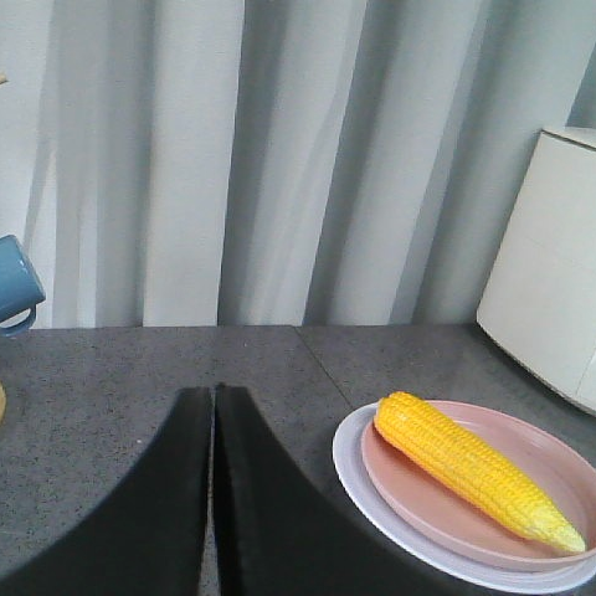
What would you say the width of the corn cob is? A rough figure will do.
Approximately 5 centimetres.
